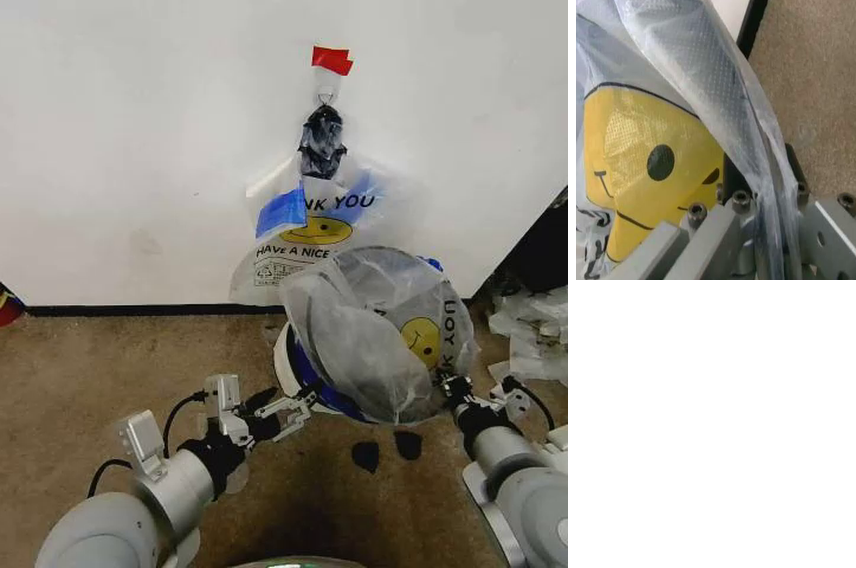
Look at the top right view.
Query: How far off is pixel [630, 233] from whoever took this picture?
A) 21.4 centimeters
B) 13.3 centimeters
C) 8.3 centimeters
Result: B
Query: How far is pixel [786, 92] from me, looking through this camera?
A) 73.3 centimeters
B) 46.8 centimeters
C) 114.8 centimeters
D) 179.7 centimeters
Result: B
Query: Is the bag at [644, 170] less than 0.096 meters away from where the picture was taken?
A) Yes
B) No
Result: B
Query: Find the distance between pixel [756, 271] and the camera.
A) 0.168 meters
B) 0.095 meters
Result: B
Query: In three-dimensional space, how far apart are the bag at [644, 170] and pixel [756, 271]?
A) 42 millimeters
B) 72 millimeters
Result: B
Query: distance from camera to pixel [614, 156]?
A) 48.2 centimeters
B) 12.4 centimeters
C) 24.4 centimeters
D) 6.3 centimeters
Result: B
